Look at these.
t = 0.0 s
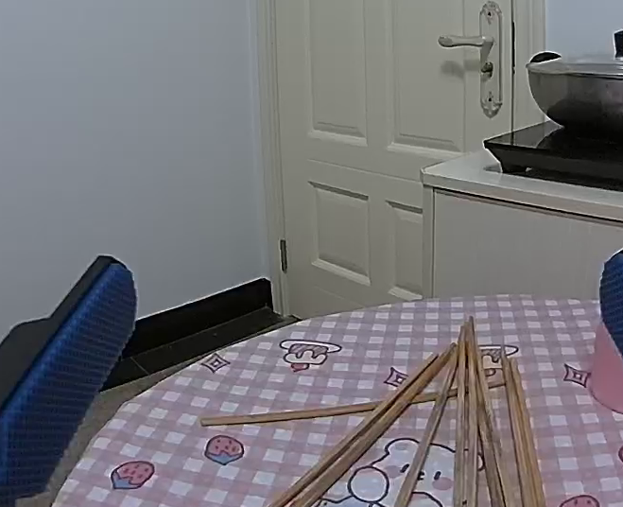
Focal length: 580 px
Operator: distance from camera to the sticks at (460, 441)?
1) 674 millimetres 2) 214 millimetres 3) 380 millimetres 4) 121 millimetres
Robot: 3)
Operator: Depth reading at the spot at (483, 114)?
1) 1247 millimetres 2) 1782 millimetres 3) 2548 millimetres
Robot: 1)
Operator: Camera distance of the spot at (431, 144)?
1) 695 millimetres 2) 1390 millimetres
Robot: 2)
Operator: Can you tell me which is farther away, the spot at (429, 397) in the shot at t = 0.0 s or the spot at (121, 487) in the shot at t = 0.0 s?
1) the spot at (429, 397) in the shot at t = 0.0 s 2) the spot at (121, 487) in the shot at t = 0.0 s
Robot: 1)
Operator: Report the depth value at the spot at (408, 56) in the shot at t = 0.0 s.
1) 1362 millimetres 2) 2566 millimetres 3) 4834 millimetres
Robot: 1)
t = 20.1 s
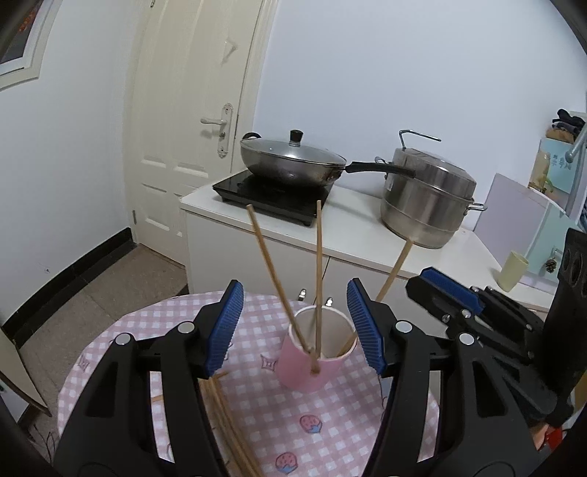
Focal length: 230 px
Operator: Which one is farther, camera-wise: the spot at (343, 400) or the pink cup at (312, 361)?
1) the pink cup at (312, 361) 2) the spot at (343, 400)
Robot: 2)
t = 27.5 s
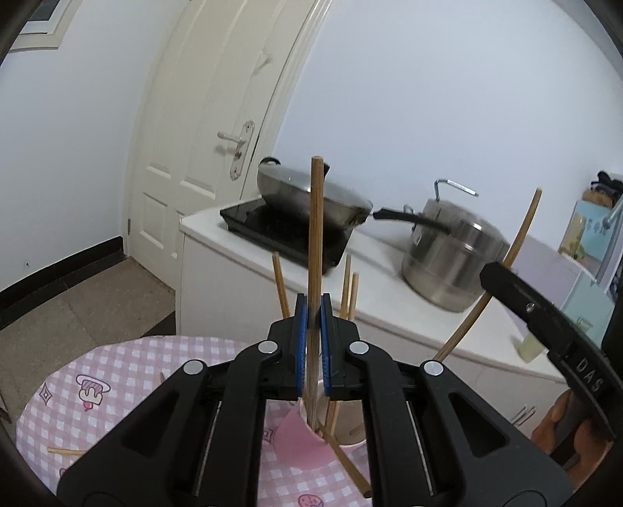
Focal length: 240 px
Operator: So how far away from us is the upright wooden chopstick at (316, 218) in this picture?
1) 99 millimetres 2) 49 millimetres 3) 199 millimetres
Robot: 1)
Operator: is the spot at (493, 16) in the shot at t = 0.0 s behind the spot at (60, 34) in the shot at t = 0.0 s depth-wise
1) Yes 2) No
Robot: 2)
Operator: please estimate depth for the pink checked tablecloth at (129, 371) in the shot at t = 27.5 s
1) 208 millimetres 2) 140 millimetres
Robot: 1)
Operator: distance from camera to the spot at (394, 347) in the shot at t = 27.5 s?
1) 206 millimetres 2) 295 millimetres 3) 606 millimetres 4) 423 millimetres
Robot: 4)
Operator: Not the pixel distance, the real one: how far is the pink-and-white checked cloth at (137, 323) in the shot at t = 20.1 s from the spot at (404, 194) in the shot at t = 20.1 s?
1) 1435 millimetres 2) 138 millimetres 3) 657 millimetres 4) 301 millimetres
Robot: 3)
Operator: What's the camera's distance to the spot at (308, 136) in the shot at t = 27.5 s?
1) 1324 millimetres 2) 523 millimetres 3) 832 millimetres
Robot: 3)
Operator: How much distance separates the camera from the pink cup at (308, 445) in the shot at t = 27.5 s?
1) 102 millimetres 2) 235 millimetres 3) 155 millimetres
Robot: 3)
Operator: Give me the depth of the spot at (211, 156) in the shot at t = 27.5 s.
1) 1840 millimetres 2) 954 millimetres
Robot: 2)
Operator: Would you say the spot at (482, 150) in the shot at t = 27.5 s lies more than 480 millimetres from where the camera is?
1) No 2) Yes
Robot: 2)
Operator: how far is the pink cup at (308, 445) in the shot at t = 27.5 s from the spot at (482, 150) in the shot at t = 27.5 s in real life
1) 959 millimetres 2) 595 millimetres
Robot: 1)
